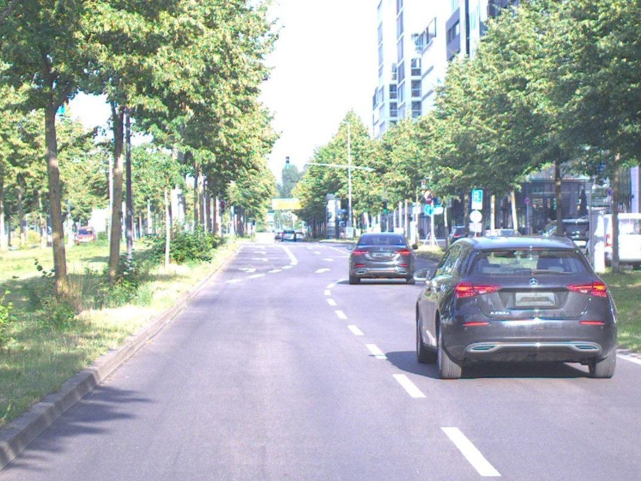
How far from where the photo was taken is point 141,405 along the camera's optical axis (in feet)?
60.5

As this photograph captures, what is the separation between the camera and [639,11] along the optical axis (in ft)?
133

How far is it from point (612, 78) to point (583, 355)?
878 inches

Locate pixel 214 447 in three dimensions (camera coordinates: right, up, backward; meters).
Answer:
(-0.75, -1.47, -14.80)

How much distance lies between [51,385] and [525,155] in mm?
43137

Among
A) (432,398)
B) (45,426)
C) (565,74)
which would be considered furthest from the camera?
(565,74)

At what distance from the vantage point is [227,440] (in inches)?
605

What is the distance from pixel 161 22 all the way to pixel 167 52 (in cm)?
256

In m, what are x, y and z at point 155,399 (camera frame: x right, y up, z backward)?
(-1.54, -1.47, -19.27)

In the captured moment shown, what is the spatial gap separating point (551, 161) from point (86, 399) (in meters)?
43.5

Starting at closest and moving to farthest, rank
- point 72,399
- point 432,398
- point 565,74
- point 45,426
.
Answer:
point 45,426, point 72,399, point 432,398, point 565,74

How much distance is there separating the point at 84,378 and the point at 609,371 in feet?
17.0

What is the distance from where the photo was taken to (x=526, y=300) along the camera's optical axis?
19802mm

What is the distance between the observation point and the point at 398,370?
23.1m

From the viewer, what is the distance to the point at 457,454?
47.4ft

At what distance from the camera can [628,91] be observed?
41.1 meters

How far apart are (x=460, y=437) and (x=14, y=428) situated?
3.36 m

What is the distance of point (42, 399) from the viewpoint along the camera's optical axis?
16.8m

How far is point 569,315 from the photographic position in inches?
779

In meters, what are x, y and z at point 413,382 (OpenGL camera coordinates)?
(0.95, -1.43, -21.01)

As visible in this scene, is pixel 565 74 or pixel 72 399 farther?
pixel 565 74

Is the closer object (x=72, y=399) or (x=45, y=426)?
(x=45, y=426)
